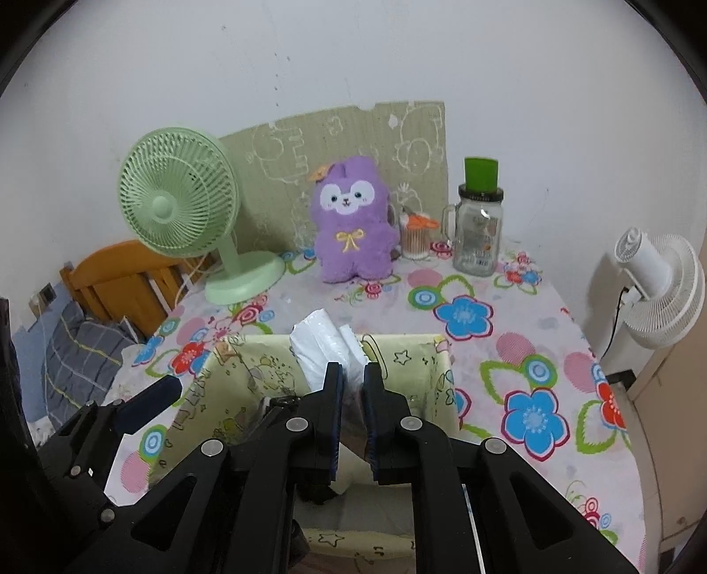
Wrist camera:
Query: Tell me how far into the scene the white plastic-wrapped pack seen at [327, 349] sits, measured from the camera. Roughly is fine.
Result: 5 inches or so.
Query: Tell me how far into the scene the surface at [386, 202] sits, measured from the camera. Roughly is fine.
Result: 17 inches or so.
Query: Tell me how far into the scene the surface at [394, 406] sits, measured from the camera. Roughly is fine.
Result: 3 inches or so.
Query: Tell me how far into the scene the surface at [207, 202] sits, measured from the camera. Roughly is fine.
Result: 12 inches or so.
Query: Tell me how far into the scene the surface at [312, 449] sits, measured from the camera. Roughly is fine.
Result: 3 inches or so.
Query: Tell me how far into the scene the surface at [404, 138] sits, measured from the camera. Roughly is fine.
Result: 17 inches or so.
